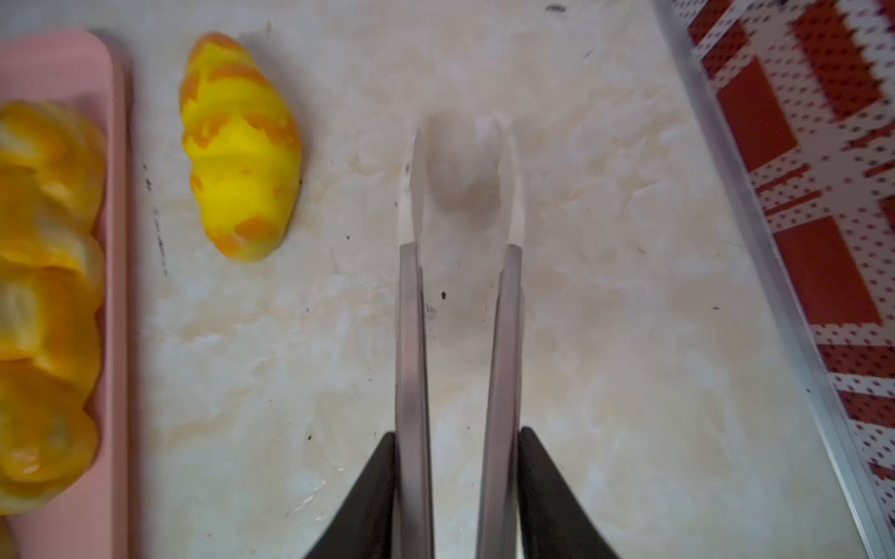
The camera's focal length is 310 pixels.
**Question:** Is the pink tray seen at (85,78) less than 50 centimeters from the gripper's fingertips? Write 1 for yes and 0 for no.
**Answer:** 1

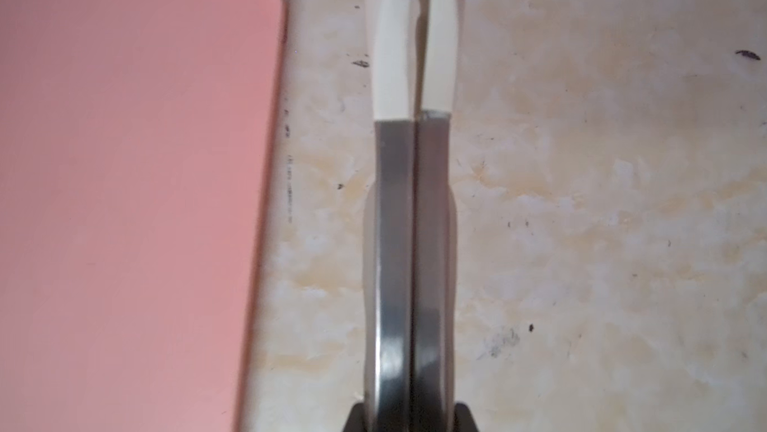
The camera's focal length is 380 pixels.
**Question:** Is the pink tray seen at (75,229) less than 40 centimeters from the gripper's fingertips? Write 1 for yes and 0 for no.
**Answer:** 1

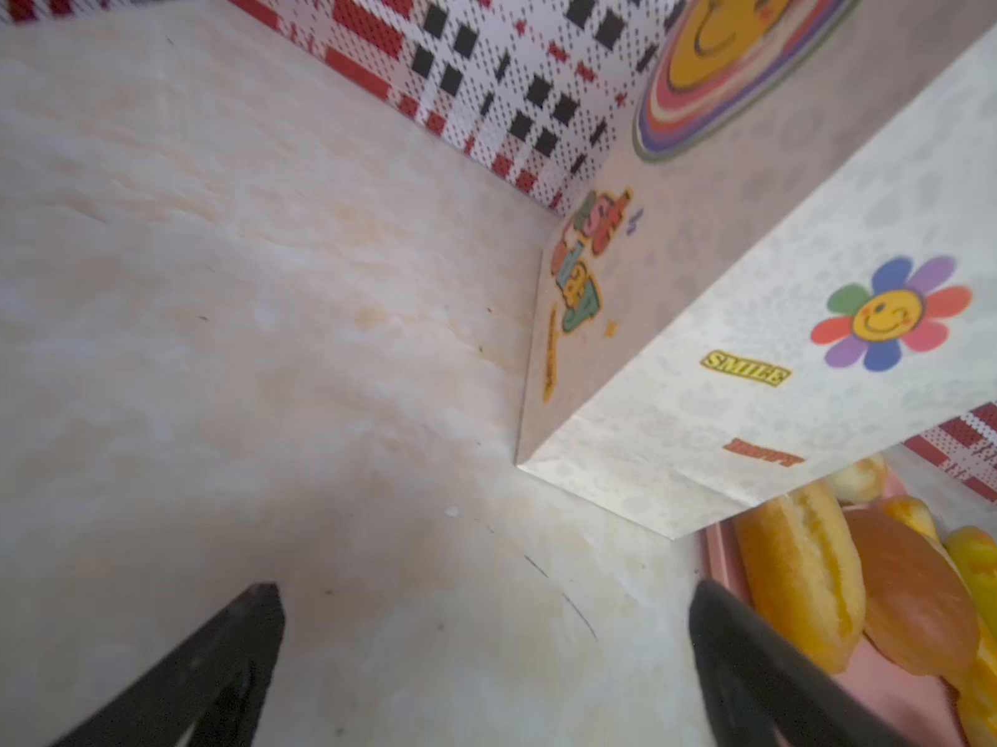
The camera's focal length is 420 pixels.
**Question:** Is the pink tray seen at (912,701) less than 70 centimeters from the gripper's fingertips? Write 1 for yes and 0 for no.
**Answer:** 1

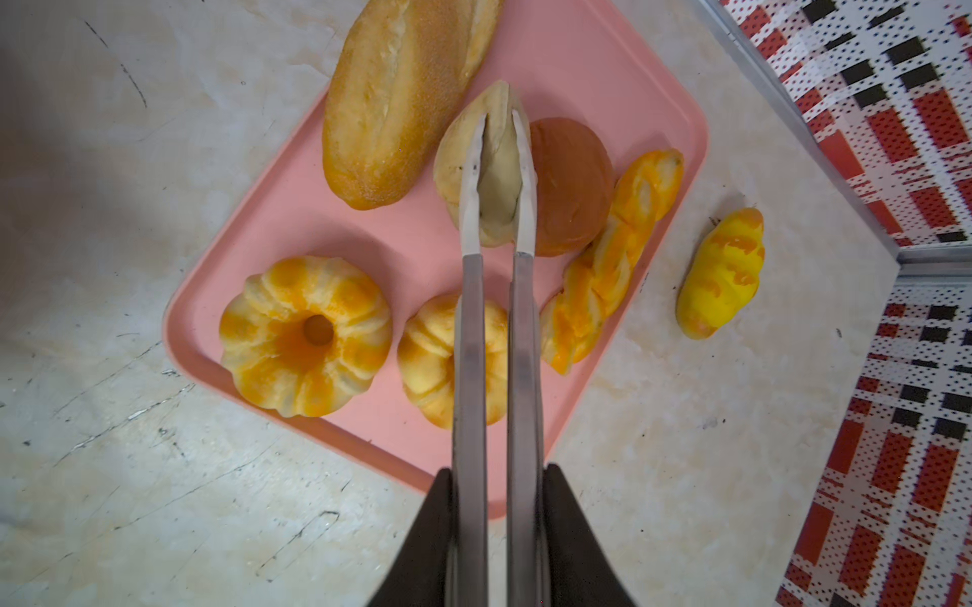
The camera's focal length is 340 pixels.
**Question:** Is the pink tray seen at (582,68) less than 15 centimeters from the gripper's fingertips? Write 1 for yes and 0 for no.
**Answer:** 0

